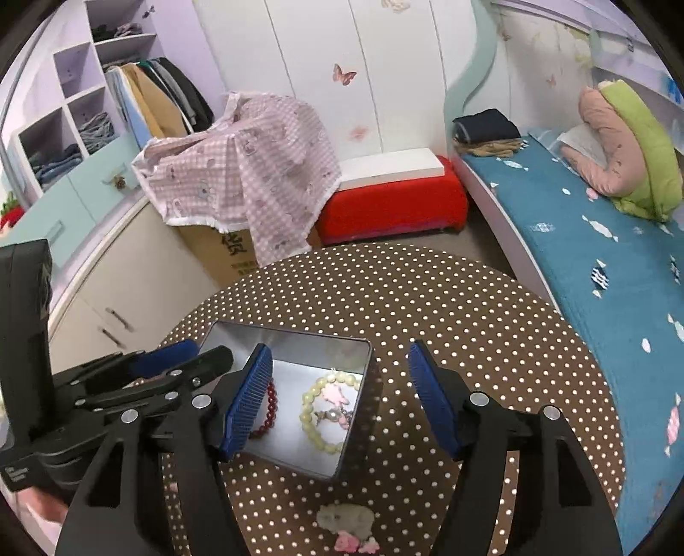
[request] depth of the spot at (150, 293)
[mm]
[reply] Maybe 797 millimetres.
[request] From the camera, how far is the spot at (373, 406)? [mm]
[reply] Depth: 181 millimetres.
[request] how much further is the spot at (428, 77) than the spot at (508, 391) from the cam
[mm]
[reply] 842 millimetres farther.
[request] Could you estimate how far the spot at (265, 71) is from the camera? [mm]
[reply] Depth: 1031 millimetres.
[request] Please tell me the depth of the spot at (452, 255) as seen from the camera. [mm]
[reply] The spot at (452, 255) sits about 292 millimetres away.
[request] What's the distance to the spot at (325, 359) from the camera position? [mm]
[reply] The spot at (325, 359) sits about 215 millimetres away.
